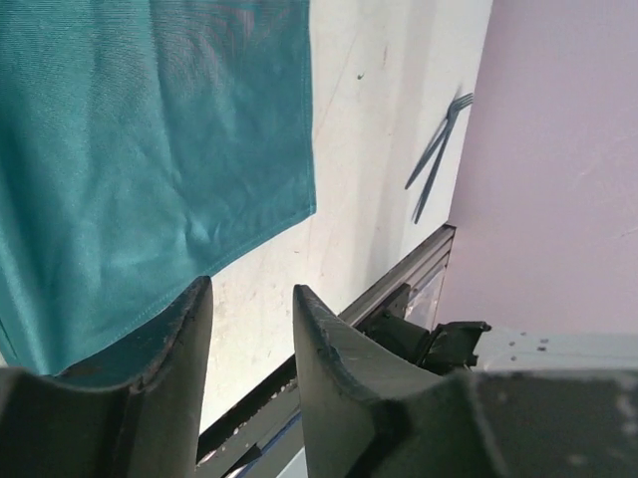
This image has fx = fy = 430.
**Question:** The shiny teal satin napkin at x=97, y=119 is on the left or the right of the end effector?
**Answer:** Left.

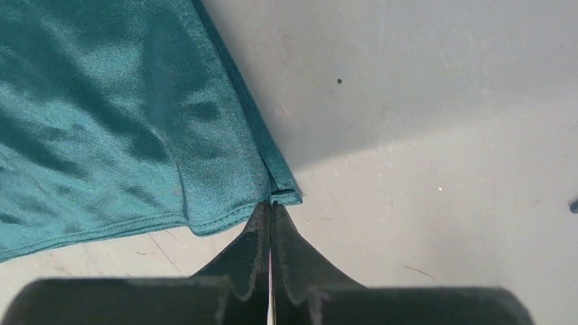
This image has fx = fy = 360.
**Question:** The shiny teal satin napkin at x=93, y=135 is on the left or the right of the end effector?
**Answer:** Left.

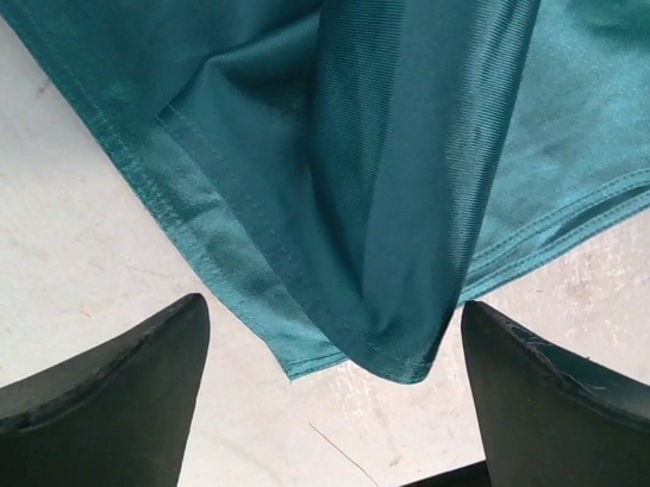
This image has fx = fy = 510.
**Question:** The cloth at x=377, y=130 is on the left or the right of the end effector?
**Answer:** Right.

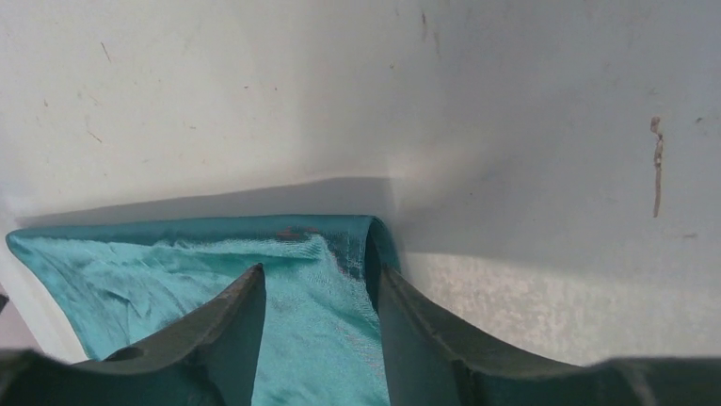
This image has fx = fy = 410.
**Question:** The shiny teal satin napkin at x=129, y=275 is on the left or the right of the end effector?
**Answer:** Left.

